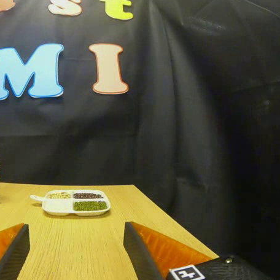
The estimated depth of the spot at pixel column 145, row 41 from the camera is 874 millimeters.
Between the spot at pixel column 16, row 161 and the spot at pixel column 152, row 71, the greater distance from the camera belongs to the spot at pixel column 152, row 71.
From the viewpoint of this photo, the spot at pixel column 162, row 173 is 828 millimeters away.
The direct distance between the spot at pixel column 163, row 90 and the spot at pixel column 193, row 180 works out to 432 millimeters.
The distance between the lens and the spot at pixel column 163, row 90 is 839 millimeters.
In this image, the depth of the spot at pixel column 96, row 93 is roughly 818 millimeters.
Looking through the camera, the spot at pixel column 193, row 180 is about 770 millimeters away.
Going straight from the spot at pixel column 145, row 41 to the spot at pixel column 152, row 71 covers 190 millimeters.
